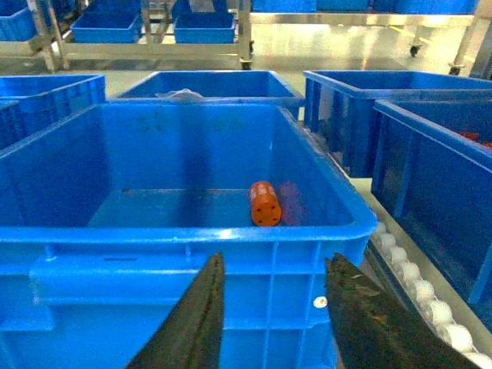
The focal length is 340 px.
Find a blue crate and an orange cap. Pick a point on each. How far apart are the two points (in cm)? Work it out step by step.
Blue crate: at (162, 188), depth ≈ 62.7 cm
Orange cap: at (266, 211), depth ≈ 48.4 cm
Gap in the image plane ≈ 18.2 cm
Depth gap = 62.7 - 48.4 = 14.3 cm
Total distance = √(gap in the image plane² + depth gap²) = √(18.2² + 14.3²) = 23.1 cm
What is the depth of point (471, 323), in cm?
37.9
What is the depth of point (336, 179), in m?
0.284
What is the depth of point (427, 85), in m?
0.904
